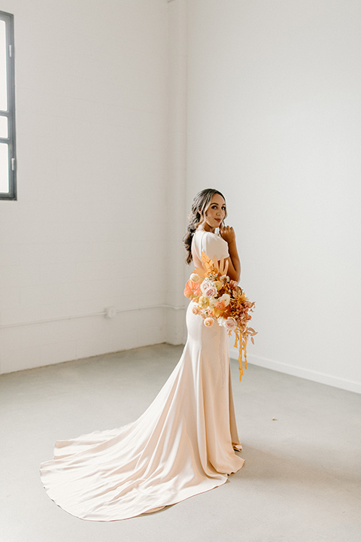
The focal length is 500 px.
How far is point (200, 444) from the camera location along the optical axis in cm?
306

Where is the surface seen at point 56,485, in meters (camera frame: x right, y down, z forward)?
(-0.73, 1.27, 2.95)

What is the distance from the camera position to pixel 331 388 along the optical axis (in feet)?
16.0

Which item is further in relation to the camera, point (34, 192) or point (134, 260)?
point (134, 260)

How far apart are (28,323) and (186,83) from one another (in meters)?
3.51

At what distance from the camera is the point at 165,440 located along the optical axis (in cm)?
306

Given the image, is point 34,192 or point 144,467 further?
point 34,192

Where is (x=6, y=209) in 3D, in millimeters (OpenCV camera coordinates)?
(-1754, -617, 5020)

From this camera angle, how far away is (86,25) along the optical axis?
548 cm

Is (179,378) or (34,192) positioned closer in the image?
(179,378)

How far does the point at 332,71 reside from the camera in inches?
189

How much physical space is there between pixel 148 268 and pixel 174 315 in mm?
709

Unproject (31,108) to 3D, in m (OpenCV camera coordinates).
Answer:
(-1.53, -1.67, 5.12)

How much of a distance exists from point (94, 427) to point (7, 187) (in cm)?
266

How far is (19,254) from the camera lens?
514 centimetres

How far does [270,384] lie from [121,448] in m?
2.17

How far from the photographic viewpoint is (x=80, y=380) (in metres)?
4.97

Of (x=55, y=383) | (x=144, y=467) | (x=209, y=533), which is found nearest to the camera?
(x=209, y=533)

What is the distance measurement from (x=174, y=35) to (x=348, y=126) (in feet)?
9.00

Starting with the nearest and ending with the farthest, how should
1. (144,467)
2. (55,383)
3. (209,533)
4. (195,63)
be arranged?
(209,533), (144,467), (55,383), (195,63)

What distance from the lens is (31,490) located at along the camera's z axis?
2926 mm

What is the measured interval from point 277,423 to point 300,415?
29cm

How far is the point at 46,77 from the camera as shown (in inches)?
205
